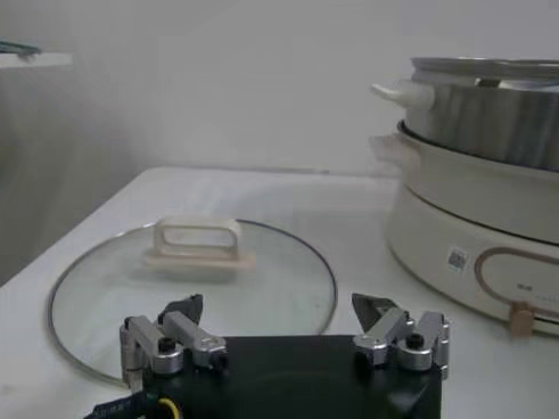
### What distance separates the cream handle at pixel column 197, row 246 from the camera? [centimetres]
38.6 centimetres, roughly.

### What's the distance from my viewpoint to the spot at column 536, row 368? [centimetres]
Close to 31.0 centimetres.

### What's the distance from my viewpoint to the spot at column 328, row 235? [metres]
Depth: 0.516 metres.

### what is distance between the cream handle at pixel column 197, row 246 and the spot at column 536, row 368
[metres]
0.314 metres or so.

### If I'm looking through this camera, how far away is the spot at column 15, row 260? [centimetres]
Roughly 90.3 centimetres.

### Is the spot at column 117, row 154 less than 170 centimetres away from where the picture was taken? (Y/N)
Y

